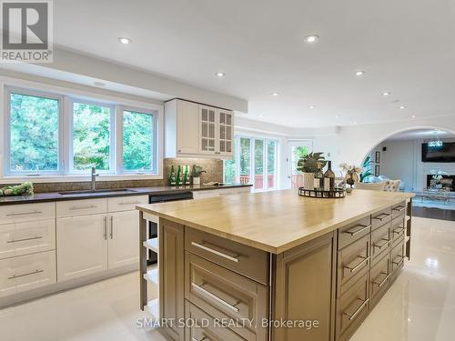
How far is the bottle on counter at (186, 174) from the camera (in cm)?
423.8
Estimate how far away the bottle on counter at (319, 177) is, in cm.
267.4
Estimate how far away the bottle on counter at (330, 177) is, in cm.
260.4
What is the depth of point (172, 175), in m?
4.090
